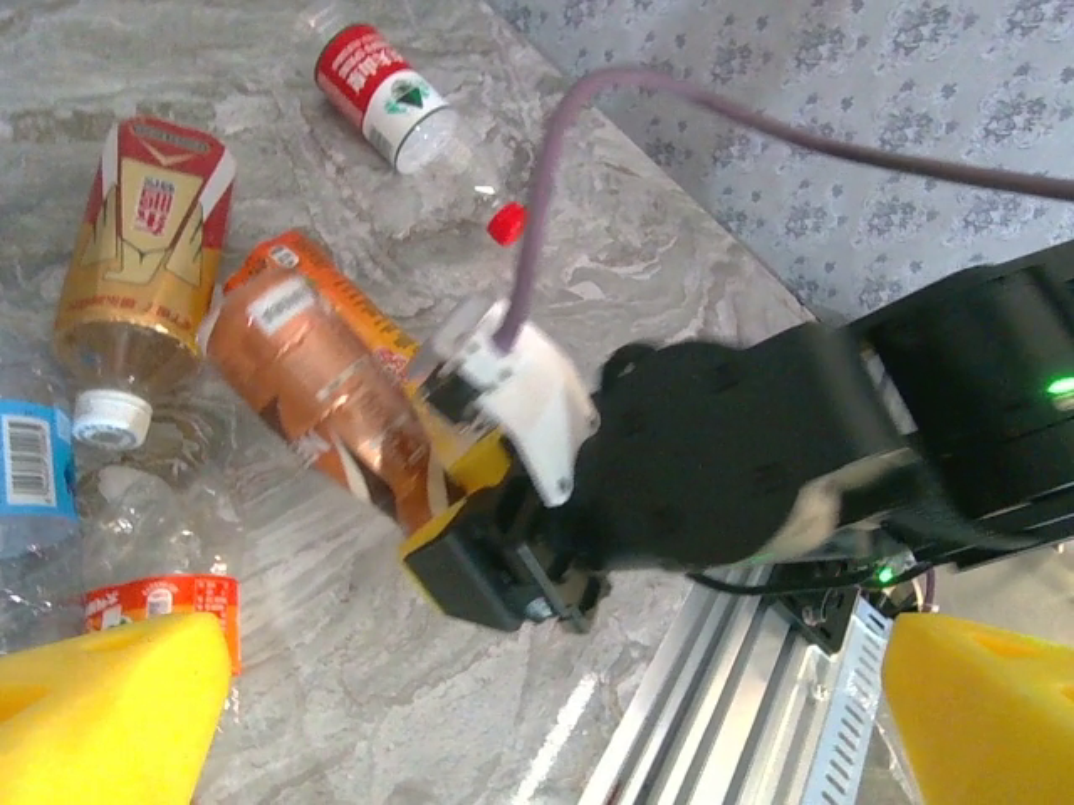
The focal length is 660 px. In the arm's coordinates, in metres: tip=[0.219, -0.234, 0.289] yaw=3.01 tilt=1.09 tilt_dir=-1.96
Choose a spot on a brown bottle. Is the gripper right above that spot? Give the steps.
Brown bottle: pixel (328, 394)
Spot straight below the gripper: (297, 777)
Error right in the image ≈ -0.030 m, after correcting for the viewing angle (in raw pixels, the point is right of the landing spot)
Error up in the image ≈ 0.133 m
Image right, in the arm's axes = (cos(yaw), sin(yaw)) = (cos(3.01), sin(3.01)) = (-0.991, 0.131)
Image up, in the arm's axes = (-sin(yaw), cos(yaw)) = (-0.131, -0.991)
Move = error right × image right + error up × image up = -0.030 × (-0.991, 0.131) + 0.133 × (-0.131, -0.991) = (0.012, -0.136) m
Target = tip + move = (0.219, -0.234) + (0.012, -0.136) = (0.231, -0.370) m
Length of the move = √(0.012² + (-0.136)²) = 0.137 m
Lined up (within 0.02 m)? 0.137 ≥ 0.02, so no
